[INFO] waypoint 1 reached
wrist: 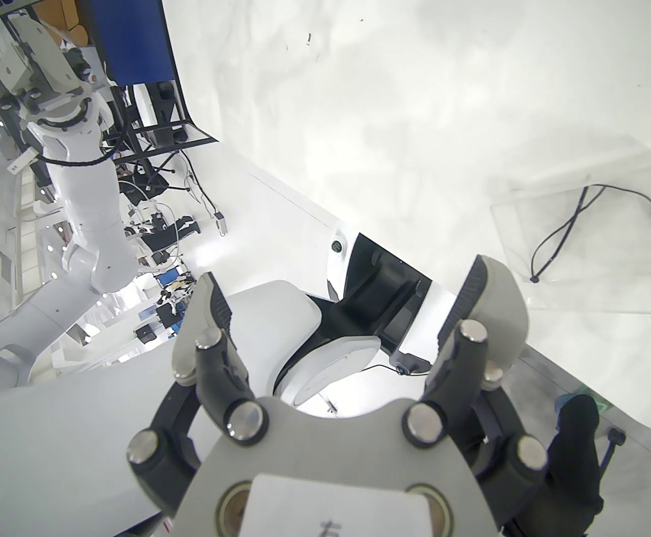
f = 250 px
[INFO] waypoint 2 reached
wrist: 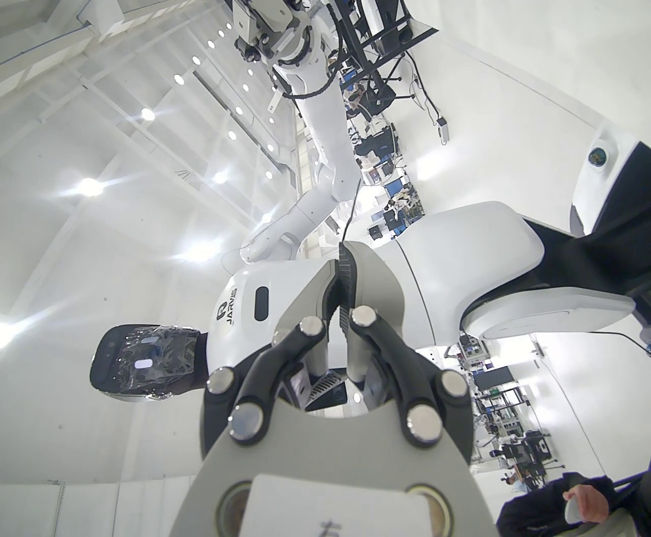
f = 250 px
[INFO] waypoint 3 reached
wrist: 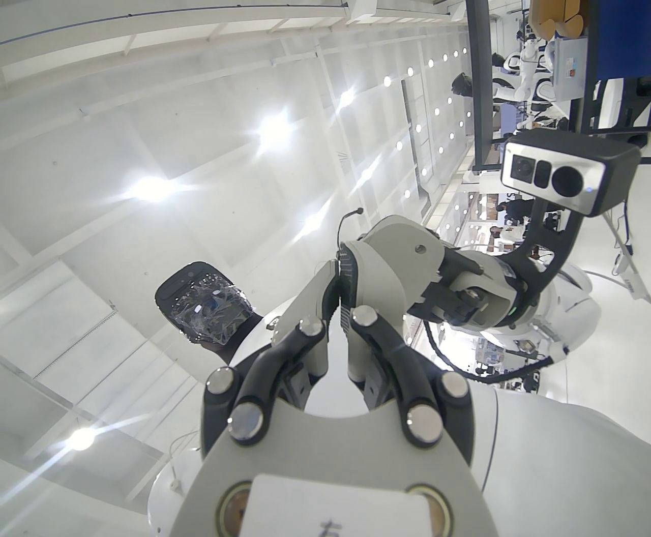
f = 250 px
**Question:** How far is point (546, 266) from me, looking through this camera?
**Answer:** 19.2 cm.

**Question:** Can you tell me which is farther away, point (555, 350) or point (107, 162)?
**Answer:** Point (107, 162).

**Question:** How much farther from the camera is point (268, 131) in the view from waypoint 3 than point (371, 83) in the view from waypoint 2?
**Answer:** 45.8 cm.

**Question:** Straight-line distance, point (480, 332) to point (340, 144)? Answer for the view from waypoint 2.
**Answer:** 44.7 cm.

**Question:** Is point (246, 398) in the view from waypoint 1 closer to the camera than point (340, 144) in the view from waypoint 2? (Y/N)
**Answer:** Y.

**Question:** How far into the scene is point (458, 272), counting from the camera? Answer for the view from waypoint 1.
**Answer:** 27.2 cm.

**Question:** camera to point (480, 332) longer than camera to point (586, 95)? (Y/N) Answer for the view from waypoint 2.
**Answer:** Y.

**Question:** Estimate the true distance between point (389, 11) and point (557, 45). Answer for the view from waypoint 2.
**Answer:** 213.2 cm.

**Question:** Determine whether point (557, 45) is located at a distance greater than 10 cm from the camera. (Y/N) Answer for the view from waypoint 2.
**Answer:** Y.

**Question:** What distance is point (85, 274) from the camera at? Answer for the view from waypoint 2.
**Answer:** 250.8 cm.

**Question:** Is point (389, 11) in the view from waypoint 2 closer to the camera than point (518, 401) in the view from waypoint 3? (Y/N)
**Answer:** N.

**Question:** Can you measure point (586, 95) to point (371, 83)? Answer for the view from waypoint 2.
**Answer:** 346.2 cm.

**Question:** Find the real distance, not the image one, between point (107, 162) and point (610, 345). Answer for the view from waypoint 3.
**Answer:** 500.4 cm.

